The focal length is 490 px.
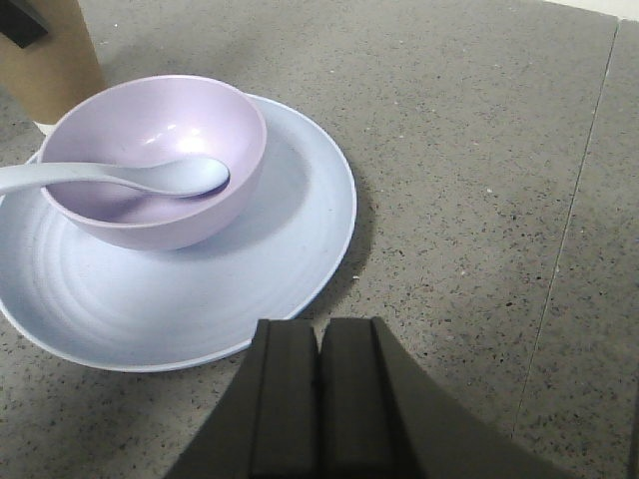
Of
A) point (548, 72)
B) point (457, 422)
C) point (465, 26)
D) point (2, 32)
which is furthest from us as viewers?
point (465, 26)

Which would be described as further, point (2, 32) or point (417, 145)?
point (417, 145)

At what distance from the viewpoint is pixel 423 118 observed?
1.337ft

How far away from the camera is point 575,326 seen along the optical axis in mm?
289

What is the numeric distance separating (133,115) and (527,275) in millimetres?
281

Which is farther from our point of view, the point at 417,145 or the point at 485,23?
the point at 485,23

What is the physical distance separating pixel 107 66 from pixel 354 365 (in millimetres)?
443

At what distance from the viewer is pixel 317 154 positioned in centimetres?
35.0

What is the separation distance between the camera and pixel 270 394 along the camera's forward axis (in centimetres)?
8.3

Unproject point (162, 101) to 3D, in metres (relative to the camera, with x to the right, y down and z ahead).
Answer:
(-0.109, -0.085, 0.344)

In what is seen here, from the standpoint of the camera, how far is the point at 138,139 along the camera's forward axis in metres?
0.35

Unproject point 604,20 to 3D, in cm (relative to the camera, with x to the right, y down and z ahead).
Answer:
(29.2, -21.0, 51.1)

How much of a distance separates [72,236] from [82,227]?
6.1cm

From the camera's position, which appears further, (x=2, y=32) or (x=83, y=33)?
(x=83, y=33)

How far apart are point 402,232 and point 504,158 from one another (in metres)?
0.11

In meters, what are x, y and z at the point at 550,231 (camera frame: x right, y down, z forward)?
(0.154, 0.005, 0.333)

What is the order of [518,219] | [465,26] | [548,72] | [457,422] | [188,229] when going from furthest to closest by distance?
[465,26] → [548,72] → [518,219] → [188,229] → [457,422]

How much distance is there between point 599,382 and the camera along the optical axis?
0.880 ft

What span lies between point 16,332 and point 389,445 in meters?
0.28

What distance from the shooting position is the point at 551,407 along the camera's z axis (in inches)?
10.22

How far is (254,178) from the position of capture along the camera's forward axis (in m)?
0.29

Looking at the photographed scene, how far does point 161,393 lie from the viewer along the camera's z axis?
26.1 centimetres

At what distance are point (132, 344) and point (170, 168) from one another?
12.6 cm
